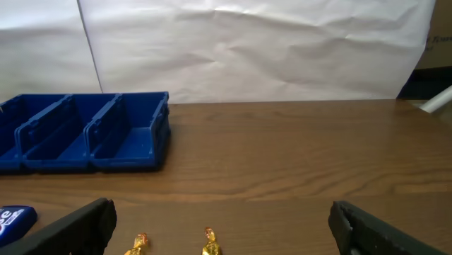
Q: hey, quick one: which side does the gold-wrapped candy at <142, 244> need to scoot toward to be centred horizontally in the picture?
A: Right.
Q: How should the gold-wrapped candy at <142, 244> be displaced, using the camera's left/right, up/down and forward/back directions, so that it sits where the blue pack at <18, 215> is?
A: Left by 15.3 cm / up by 2.7 cm / forward by 1.3 cm.
